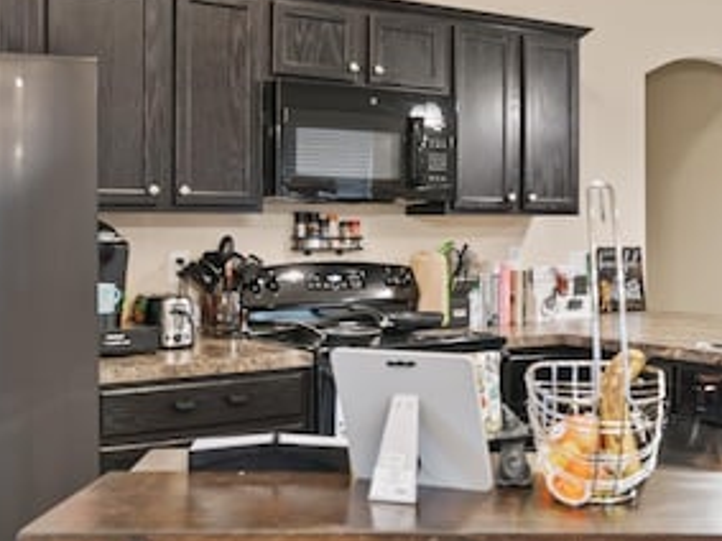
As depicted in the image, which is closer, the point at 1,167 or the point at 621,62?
the point at 1,167

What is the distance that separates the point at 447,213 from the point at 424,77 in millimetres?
557

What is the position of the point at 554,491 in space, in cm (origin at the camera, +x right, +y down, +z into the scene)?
(30, 34, 172)

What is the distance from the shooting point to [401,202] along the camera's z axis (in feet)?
15.2

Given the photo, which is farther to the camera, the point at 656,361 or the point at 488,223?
the point at 488,223

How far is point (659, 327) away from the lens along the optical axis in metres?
4.47

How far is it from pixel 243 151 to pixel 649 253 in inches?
138

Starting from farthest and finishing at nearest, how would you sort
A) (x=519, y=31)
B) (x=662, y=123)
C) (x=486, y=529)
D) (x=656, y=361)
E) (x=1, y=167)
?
(x=662, y=123) > (x=519, y=31) > (x=656, y=361) > (x=1, y=167) > (x=486, y=529)

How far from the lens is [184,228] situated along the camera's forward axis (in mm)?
4162

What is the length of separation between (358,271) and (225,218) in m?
0.56

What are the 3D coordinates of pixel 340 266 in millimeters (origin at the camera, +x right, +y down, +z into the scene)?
(-73, -16, 4426)

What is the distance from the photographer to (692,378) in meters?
3.76

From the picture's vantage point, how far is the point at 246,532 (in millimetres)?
1655

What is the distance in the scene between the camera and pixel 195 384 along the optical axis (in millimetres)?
3459

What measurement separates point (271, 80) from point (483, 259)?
55.1 inches

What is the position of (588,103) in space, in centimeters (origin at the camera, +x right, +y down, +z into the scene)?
(108, -79, 528)

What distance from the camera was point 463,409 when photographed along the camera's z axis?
1.73 meters

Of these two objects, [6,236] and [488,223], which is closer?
[6,236]

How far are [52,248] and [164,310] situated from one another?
830mm

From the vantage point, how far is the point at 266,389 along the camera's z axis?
11.8ft

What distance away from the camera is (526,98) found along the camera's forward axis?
4.71 m

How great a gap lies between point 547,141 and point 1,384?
2596mm

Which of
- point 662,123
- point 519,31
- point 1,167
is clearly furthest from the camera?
point 662,123
